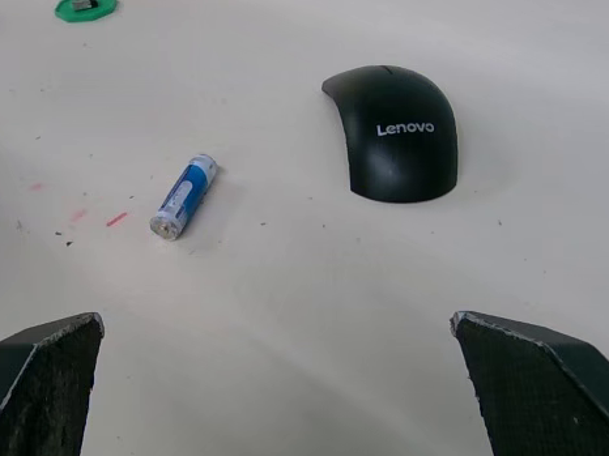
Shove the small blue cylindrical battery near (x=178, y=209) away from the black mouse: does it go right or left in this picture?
left
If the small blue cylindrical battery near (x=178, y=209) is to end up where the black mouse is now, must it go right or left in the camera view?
right
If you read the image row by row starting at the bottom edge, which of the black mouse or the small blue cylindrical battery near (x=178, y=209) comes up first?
the small blue cylindrical battery
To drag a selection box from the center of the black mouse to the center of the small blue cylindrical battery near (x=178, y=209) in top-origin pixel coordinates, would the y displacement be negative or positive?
positive
